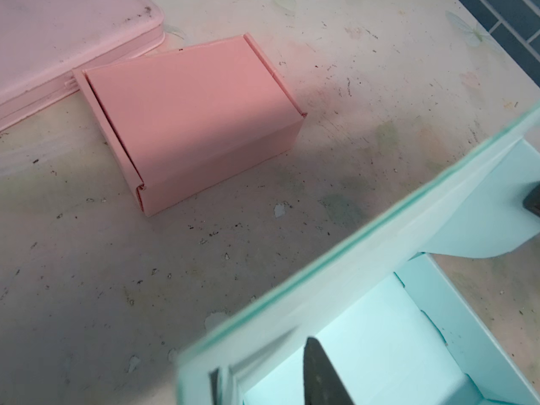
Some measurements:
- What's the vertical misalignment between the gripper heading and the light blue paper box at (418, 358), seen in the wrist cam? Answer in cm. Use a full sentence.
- In the eye-in-hand camera, the up/down gap between the gripper's aim and the light blue paper box at (418, 358) is 12.8 cm down.
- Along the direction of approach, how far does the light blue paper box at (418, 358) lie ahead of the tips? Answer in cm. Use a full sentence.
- Along the gripper's pointing direction, the light blue paper box at (418, 358) lies ahead of the fingertips by 8.3 cm.
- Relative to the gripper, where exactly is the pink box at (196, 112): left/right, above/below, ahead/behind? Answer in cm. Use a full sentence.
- From the current fingertip position, the pink box at (196, 112) is reached by moving 5.0 cm to the left, 3.6 cm up and 16.2 cm forward.
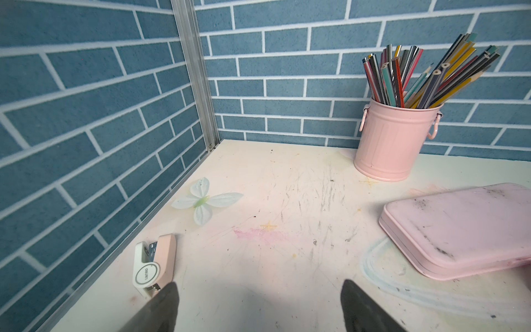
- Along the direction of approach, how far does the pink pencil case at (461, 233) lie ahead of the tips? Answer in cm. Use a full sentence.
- Along the gripper's pointing direction, the pink pencil case at (461, 233) lies ahead of the fingertips by 9.6 cm.
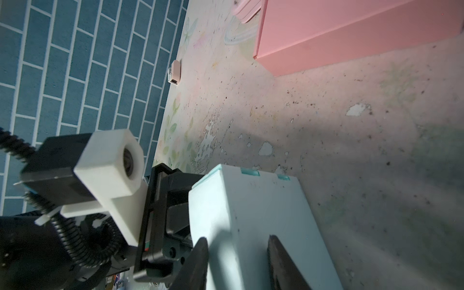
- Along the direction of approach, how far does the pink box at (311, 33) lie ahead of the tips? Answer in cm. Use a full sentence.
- Along the gripper's pointing direction, the pink box at (311, 33) lies ahead of the fingertips by 10.5 cm.
